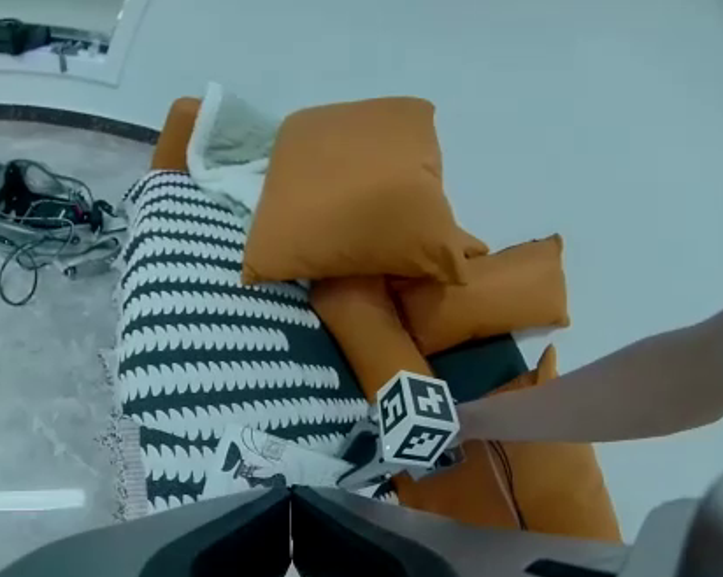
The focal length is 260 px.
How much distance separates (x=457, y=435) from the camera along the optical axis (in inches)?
13.08

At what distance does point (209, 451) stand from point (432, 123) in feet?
2.52

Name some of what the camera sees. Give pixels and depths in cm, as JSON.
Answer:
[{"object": "book", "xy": [257, 460], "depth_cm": 27.4}]

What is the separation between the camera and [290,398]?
381mm

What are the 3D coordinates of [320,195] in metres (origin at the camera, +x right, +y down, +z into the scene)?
(-0.067, -0.166, 0.472)

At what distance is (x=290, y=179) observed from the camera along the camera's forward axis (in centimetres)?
51.0

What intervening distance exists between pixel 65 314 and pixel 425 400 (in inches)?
34.07

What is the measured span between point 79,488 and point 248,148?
35.28 inches

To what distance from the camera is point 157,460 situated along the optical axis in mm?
197

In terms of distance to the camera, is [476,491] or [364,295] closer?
[476,491]

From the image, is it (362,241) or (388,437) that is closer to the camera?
(388,437)

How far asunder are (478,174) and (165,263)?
733 mm

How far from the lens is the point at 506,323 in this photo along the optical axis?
0.53 metres

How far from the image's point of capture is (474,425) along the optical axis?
0.32 m

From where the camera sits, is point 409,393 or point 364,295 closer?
point 409,393

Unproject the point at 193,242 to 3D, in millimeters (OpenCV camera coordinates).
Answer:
(-311, -101, 449)

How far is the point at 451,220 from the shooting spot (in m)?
0.47

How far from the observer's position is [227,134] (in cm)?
56.8
